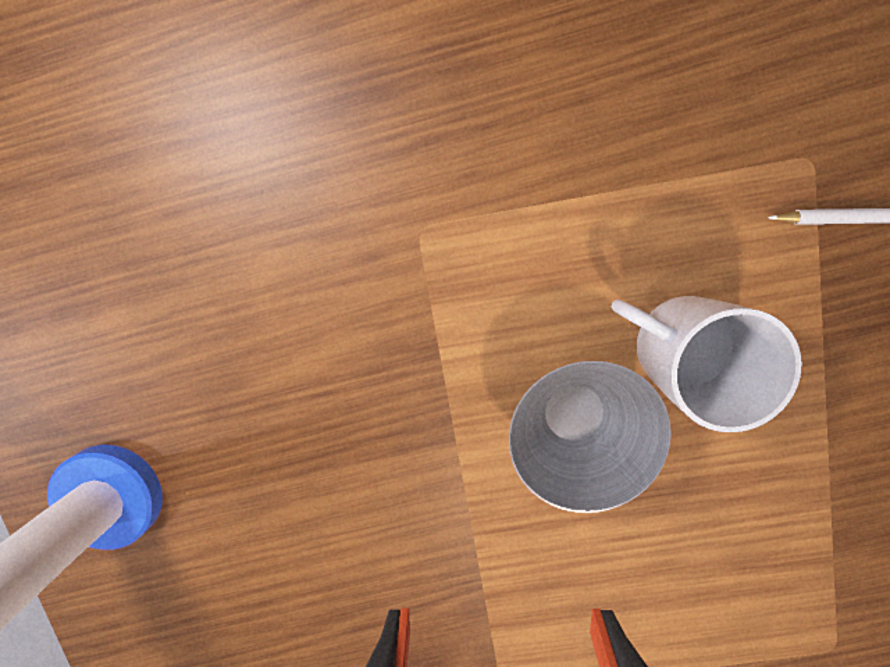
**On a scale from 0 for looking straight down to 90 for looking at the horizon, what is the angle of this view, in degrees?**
approx. 12°

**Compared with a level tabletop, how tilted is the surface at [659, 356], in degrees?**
approx. 88°

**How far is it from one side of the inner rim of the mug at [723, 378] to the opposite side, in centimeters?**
approx. 7.8 centimeters

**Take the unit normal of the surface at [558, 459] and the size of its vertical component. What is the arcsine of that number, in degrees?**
approx. 33°

